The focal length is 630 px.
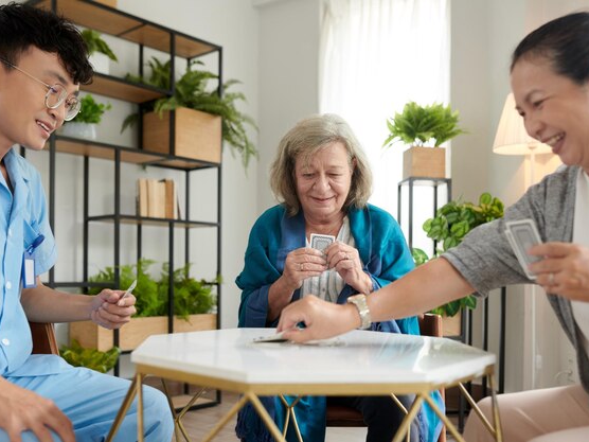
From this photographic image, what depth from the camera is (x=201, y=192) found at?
15.7 feet

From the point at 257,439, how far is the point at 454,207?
88.0 inches

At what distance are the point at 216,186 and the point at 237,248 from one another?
0.56 m

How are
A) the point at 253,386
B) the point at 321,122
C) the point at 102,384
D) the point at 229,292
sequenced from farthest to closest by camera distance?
1. the point at 229,292
2. the point at 321,122
3. the point at 102,384
4. the point at 253,386

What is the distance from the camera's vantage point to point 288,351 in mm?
1173

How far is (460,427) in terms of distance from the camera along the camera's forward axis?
3.50m

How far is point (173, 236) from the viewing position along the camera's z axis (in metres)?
4.22

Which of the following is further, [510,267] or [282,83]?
[282,83]

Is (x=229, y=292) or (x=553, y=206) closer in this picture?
(x=553, y=206)

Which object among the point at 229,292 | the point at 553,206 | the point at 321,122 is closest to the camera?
the point at 553,206

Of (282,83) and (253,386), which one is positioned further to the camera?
(282,83)

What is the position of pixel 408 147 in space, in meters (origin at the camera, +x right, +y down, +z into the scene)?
(0.77, -0.49, 4.25)

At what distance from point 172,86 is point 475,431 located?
3.18 meters

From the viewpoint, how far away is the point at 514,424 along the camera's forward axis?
1380mm

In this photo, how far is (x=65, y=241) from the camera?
3.86 metres

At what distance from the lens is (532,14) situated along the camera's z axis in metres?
3.82

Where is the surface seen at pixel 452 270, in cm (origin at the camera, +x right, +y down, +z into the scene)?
(34, 11, 136)

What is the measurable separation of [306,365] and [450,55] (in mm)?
3750

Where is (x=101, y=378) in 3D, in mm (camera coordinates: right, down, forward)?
(-490, 400, 1591)

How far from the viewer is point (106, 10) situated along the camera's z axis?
3.64m

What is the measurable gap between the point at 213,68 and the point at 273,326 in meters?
3.37

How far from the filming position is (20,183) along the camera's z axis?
1.63m

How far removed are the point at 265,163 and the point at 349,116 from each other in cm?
87
